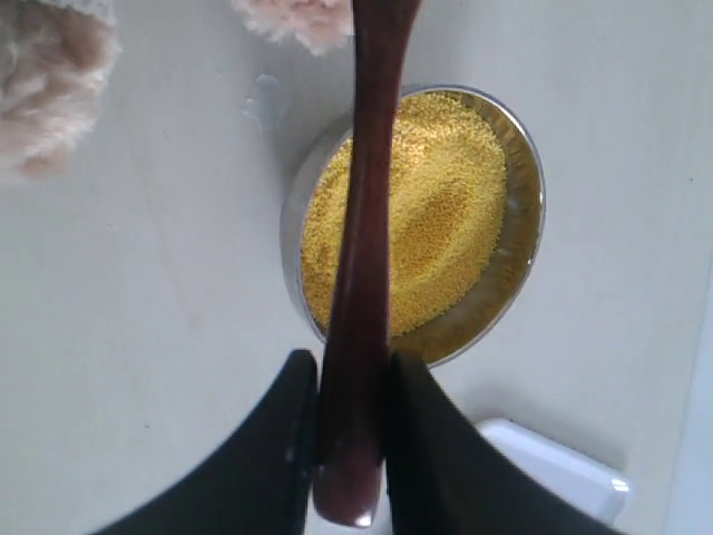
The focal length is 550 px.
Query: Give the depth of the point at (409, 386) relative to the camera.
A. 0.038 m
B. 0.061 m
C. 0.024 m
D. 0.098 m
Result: D
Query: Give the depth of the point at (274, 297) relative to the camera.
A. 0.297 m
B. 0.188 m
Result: A
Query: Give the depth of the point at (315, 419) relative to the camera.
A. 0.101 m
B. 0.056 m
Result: A
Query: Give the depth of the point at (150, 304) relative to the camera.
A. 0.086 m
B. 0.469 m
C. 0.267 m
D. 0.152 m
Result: C
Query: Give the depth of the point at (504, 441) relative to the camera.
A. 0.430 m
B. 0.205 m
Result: A
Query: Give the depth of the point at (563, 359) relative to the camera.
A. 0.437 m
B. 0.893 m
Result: A
